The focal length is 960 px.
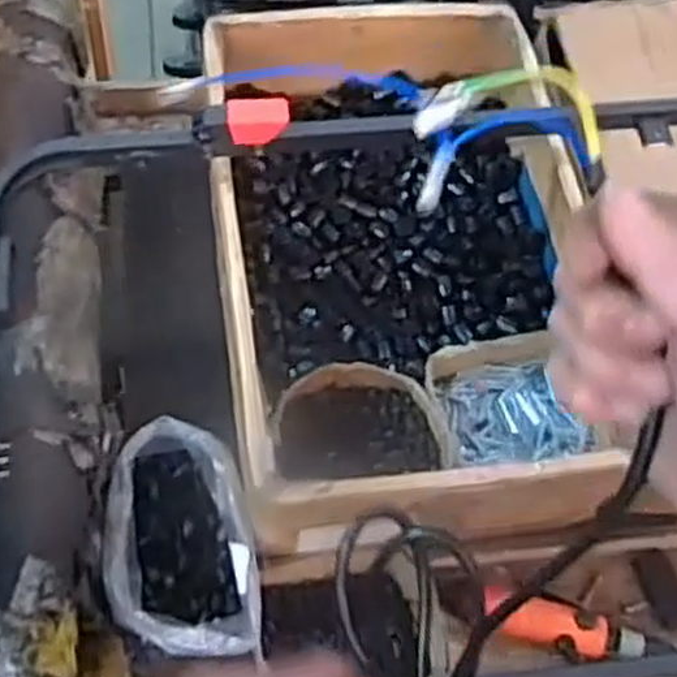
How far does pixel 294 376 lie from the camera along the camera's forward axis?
933 millimetres

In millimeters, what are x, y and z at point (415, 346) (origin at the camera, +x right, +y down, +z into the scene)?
(79, 6, 993)

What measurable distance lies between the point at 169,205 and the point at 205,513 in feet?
0.982

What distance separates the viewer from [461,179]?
103.5cm

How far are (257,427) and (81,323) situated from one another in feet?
0.598

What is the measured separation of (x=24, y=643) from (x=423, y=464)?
37.5 cm

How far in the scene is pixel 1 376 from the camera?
0.752 m

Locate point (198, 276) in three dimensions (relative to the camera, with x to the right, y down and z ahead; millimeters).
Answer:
(-141, -64, 954)

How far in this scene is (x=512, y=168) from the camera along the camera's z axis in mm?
1026

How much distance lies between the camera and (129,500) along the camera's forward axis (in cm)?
83.1

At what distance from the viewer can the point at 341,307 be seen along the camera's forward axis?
3.295 feet

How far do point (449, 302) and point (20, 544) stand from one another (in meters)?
0.488

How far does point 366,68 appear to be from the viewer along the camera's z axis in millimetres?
1017

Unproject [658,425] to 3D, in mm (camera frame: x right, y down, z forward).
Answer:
(122, 32, 376)

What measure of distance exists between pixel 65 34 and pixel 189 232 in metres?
0.256

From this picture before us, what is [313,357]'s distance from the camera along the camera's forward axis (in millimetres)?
972

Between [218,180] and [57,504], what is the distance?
0.323 metres

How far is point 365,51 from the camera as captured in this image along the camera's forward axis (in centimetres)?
100.8

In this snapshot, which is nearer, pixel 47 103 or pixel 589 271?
pixel 589 271
